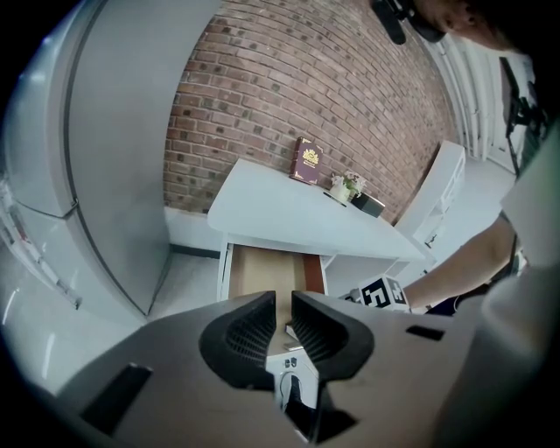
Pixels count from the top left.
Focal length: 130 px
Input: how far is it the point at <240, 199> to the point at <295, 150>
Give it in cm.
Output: 51.3 centimeters
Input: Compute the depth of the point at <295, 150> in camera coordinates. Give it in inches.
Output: 24.6 inches
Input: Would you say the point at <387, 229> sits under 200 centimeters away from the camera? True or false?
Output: true
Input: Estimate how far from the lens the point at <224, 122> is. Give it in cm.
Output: 51.9 centimeters
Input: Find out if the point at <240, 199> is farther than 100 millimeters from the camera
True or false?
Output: true
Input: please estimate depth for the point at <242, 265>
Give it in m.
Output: 0.398 meters
